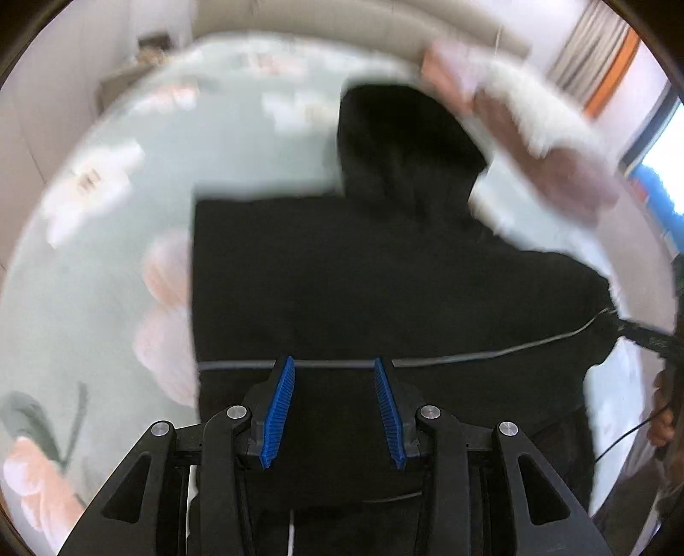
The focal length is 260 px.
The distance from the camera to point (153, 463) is 4.9 centimeters.
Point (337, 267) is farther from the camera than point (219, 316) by 3.5 centimeters.
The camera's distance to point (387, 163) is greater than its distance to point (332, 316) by 12.8 centimeters.
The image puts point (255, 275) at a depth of 17.0 centimeters.
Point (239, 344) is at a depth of 14.6 centimeters.
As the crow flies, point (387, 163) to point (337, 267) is 19.5 centimeters.
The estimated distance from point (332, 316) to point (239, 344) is 6.3 centimeters.
